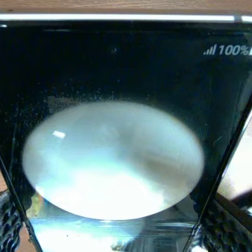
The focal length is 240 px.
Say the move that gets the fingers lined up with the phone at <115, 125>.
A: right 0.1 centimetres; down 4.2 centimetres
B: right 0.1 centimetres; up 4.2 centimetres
B
